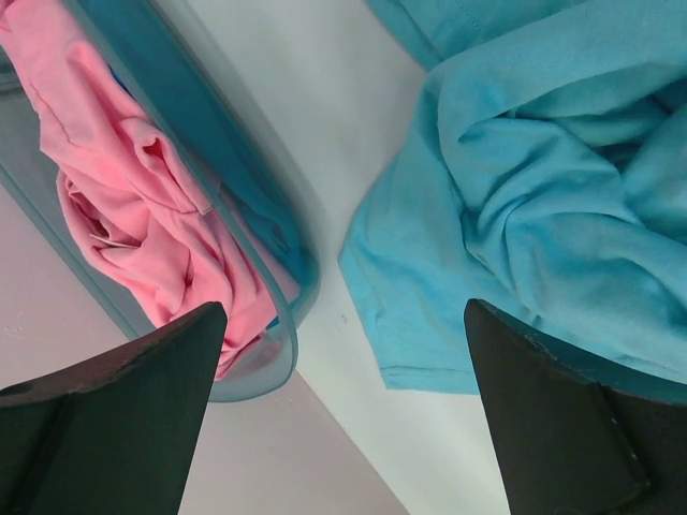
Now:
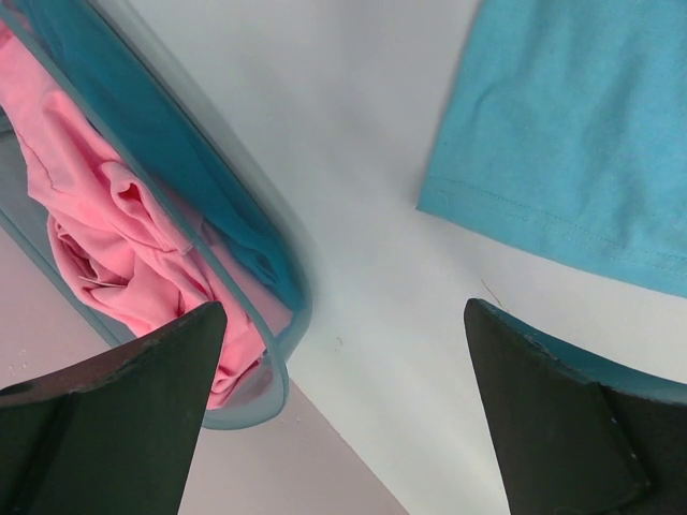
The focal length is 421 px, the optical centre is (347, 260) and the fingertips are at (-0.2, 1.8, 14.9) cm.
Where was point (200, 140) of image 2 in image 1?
[220, 105]
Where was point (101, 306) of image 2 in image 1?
[110, 267]
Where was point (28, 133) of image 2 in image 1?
[44, 87]
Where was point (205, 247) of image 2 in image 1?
[225, 208]
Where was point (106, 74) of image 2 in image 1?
[132, 30]
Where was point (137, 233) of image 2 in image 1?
[155, 192]
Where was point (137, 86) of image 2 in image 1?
[162, 46]
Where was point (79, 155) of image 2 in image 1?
[101, 109]
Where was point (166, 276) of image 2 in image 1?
[180, 239]
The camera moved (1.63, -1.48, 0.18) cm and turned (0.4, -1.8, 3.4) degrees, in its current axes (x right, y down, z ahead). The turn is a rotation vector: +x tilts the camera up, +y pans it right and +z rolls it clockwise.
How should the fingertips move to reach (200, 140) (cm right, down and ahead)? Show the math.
Match in image 1: (220, 105)
Lens distortion: small
Without the rotation = (220, 105) rotated by (-0.4, 1.8, -3.4) degrees = (226, 117)
Disparity in x = 226 - 200 = 26 px
Pixels from centre = 226 - 347 = -121 px
Depth = (focal length * move right - pixels from centre * move ahead) / disparity = (421 * 1.63 - (-121) * 0.18) / 26 = (686.23 - (-21.78)) / 26 = 708.01 / 26 = 27.2 cm
Right of the camera ~ -9.6 cm
Down from the camera ~ -7.9 cm
From the fingertips = (right, down, depth) - fingertips = (-9.6, -7.9, 27.2) - (-0.2, 1.8, 14.9) = (-9.4, -9.7, 12.3) cm
Between the fingers? no
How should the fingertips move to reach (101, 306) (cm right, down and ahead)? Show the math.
Match in image 1: (110, 267)
Lens distortion: small
Without the rotation = (110, 267) rotated by (-0.4, 1.8, -3.4) degrees = (128, 283)
Disparity in x = 128 - 101 = 27 px
Pixels from centre = 128 - 347 = -219 px
Depth = (focal length * move right - pixels from centre * move ahead) / disparity = (421 * 1.63 - (-219) * 0.18) / 27 = (686.23 - (-39.42)) / 27 = 725.65 / 27 = 26.9 cm
Right of the camera ~ -15.9 cm
Down from the camera ~ 2.9 cm
From the fingertips = (right, down, depth) - fingertips = (-15.9, 2.9, 26.9) - (-0.2, 1.8, 14.9) = (-15.7, 1.1, 12.0) cm
Between the fingers? no
